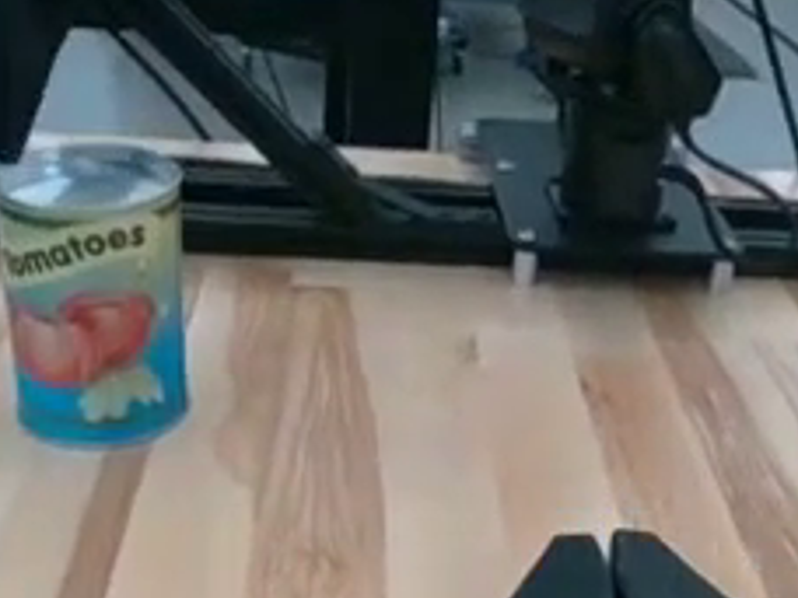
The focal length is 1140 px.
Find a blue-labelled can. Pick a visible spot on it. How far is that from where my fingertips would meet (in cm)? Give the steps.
Where the fingertips would meet: at (589, 586), depth ≈ 10.9 cm
Blue-labelled can: at (89, 194), depth ≈ 40.7 cm
Forward = object depth − fingertip depth = 40.7 − 10.9 = 29.8 cm
Right of the fingertips ≈ -15.1 cm
Down from the fingertips ≈ -9.0 cm
Straight-line distance = √(forward² + right² + down²) = √(29.8² + (-15.1)² + (-9.0)²) = 34.6 cm
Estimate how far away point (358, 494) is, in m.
0.43
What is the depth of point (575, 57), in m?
0.56
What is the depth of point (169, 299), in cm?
43.5
